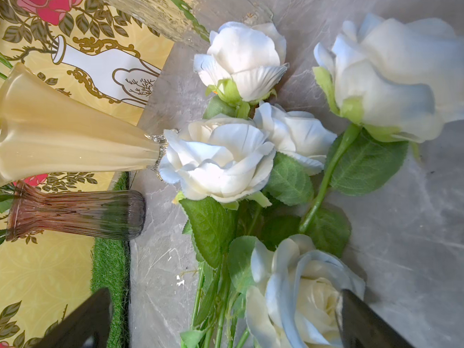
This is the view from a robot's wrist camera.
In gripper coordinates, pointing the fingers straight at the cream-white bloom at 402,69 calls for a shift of 86 millimeters right and 77 millimeters up.
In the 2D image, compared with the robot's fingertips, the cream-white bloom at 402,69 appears higher.
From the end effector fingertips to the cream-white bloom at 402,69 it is 129 millimeters.
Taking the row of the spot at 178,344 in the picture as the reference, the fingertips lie above it.
